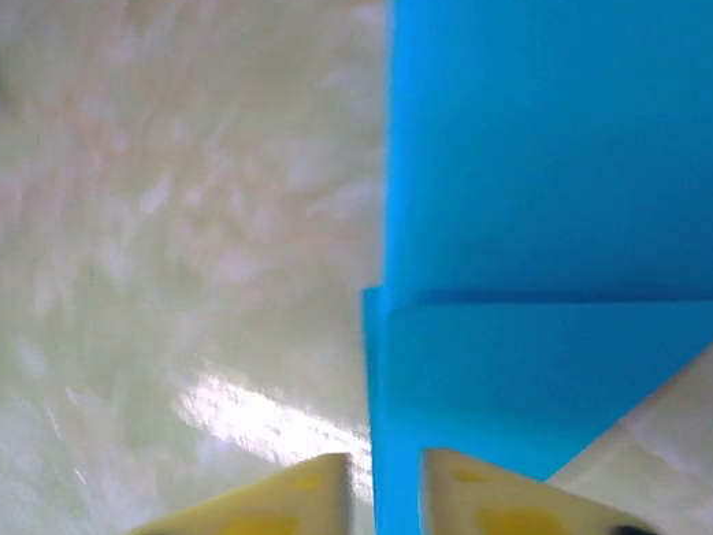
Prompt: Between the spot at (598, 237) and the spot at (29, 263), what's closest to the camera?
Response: The spot at (598, 237).

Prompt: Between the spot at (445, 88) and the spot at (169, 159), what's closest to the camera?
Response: The spot at (445, 88).

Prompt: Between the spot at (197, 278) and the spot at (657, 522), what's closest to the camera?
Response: The spot at (657, 522).

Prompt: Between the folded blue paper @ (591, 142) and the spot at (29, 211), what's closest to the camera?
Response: The folded blue paper @ (591, 142).

